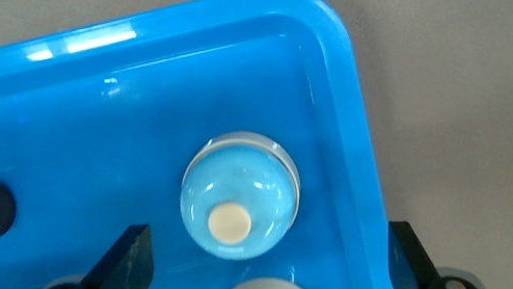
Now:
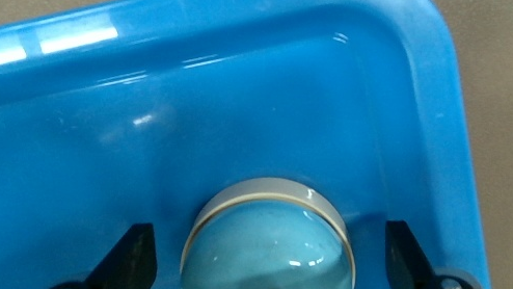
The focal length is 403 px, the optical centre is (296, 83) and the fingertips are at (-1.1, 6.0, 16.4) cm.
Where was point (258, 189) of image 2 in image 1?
[233, 137]
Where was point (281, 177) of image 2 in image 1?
[251, 131]
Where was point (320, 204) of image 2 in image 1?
[279, 151]
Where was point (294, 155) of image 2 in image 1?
[260, 117]
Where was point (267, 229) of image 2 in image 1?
[239, 160]
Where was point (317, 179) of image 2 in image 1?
[278, 135]
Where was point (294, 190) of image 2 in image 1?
[259, 139]
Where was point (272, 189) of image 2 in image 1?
[243, 137]
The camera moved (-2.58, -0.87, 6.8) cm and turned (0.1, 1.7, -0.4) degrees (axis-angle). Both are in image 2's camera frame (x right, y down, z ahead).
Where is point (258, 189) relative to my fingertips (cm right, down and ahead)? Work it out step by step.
Same point in image 1: (233, 137)
Lens distortion: small
Without the rotation = (233, 137) rotated by (-0.1, -1.7, 0.4) degrees = (220, 138)
Disparity in y = 138 - 189 = -51 px
Pixels from centre = 138 - 83 = 55 px
Depth = (focal length * move down - pixels from centre * move ahead) / disparity = (403 * (-0.87) - 55 * 6.8) / (-51) = (-350.61 - 374) / (-51) = -724.61 / (-51) = 14.2 cm
Right of the camera = (x - centre x) * depth / focal length = (258 - 296) * 14.2 / 403 = -1.3 cm
Down from the camera = (y - centre y) * depth / focal length = (189 - 83) * 14.2 / 403 = 3.7 cm
From the fingertips = (right, down, depth) - fingertips = (-1.3, 3.7, 14.2) - (-1.1, 6.0, 16.4) = (-0.2, -2.3, -2.2) cm
Would the fingertips close on that exact spot? no
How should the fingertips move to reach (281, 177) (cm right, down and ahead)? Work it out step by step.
Same point in image 1: (251, 131)
Lens distortion: small
Without the rotation = (251, 131) rotated by (-0.1, -1.7, 0.4) degrees = (239, 132)
Disparity in y = 132 - 177 = -45 px
Pixels from centre = 132 - 83 = 49 px
Depth = (focal length * move down - pixels from centre * move ahead) / disparity = (403 * (-0.87) - 49 * 6.8) / (-45) = (-350.61 - 333.2) / (-45) = -683.81 / (-45) = 15.2 cm
Right of the camera = (x - centre x) * depth / focal length = (281 - 296) * 15.2 / 403 = -0.6 cm
Down from the camera = (y - centre y) * depth / focal length = (177 - 83) * 15.2 / 403 = 3.5 cm
From the fingertips = (right, down, depth) - fingertips = (-0.6, 3.5, 15.2) - (-1.1, 6.0, 16.4) = (0.5, -2.5, -1.2) cm
Would the fingertips close on that exact spot? no
